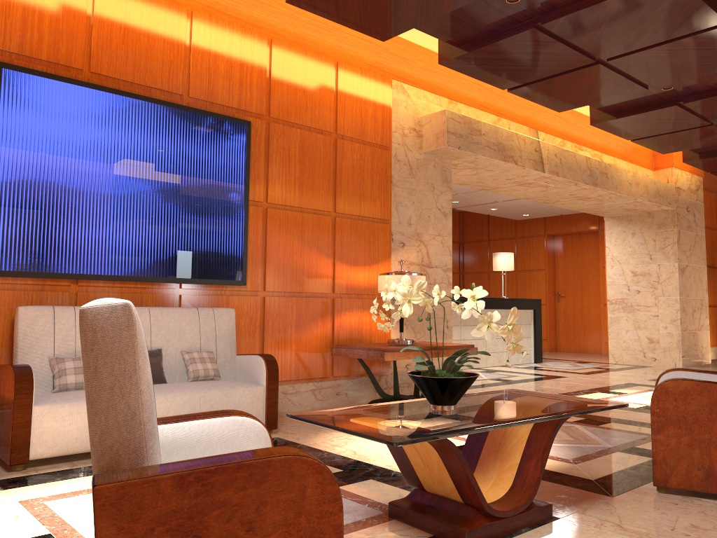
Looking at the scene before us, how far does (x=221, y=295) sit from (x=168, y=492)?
3965mm

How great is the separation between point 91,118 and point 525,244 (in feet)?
38.6

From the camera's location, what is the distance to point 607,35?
5.28 m

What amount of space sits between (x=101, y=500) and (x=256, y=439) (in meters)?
0.78

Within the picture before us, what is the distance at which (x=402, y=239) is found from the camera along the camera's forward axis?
681 centimetres

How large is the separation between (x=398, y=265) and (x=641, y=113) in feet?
11.4

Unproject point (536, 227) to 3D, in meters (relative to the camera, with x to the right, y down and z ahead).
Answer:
(4.16, -0.39, 14.49)

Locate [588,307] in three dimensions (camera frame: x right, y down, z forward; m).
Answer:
(5.10, 1.40, 13.76)

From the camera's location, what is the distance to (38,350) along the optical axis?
13.2 feet

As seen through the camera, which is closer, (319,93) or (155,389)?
(155,389)

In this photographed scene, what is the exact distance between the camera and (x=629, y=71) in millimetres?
6064

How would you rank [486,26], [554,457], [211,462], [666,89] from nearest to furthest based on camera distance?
[211,462]
[554,457]
[486,26]
[666,89]

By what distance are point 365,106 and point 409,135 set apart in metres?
0.74

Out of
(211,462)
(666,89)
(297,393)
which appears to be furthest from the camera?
(666,89)

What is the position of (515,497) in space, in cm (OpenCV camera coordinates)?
(70, 113, 277)

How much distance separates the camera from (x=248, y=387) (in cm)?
454

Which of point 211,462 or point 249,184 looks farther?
point 249,184

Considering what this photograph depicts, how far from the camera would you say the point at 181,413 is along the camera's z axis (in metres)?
4.15

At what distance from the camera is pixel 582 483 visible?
3415mm

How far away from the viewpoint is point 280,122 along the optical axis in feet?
19.0

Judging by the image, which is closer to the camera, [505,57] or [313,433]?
[313,433]

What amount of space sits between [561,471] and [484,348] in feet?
21.6

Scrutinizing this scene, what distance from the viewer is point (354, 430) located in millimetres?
2324
